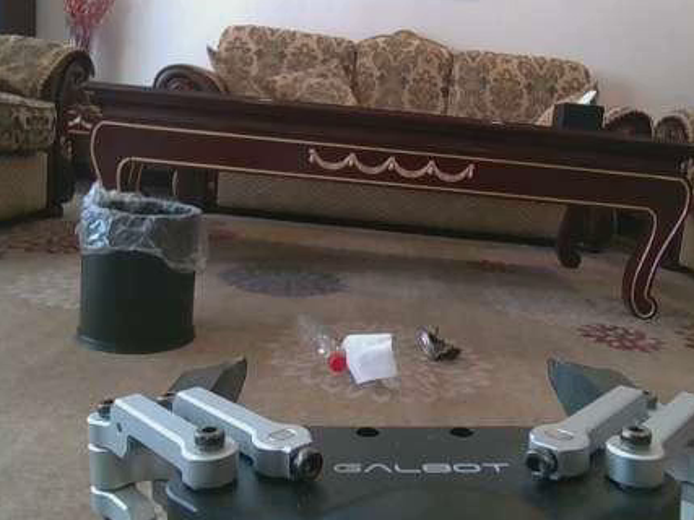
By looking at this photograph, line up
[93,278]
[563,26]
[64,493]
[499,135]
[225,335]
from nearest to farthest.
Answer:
[64,493] → [93,278] → [225,335] → [499,135] → [563,26]

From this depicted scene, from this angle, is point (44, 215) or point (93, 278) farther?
point (44, 215)

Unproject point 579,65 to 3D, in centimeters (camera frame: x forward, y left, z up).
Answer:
(335.8, -126.1, 105.4)

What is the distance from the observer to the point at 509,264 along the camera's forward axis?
95.08 inches

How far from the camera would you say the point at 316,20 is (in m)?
3.64

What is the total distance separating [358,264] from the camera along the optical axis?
2168 millimetres

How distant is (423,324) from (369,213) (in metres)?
1.40

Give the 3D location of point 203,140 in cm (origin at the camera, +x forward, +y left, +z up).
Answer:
(174.9, 39.1, 32.9)

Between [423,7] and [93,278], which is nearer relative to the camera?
[93,278]

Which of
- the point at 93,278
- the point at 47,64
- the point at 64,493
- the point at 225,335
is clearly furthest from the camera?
the point at 47,64

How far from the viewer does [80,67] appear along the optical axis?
2.48 meters

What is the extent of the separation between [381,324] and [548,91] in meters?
2.31

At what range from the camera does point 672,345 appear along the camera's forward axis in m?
1.55

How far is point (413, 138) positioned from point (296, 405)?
91.6 cm

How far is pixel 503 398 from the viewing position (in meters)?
1.15

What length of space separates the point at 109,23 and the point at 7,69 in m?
1.59

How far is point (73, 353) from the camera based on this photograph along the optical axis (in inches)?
46.62

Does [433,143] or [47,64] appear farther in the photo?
[47,64]

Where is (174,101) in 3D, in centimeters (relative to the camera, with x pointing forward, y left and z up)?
(167.4, 45.3, 41.9)

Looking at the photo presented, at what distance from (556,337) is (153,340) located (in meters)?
0.93

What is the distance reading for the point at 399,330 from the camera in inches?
58.54

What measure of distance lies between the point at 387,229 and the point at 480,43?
1434 millimetres

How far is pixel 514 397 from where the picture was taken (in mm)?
1159
